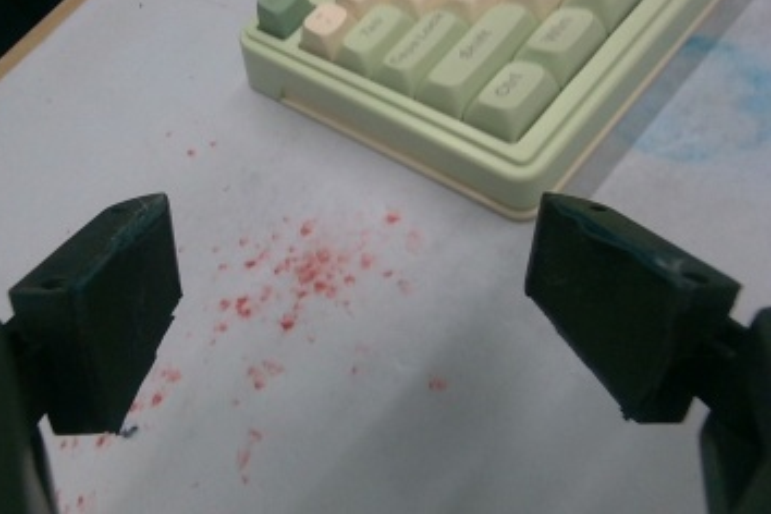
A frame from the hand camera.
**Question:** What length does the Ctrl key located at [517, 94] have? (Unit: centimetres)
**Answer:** approximately 2.3 cm

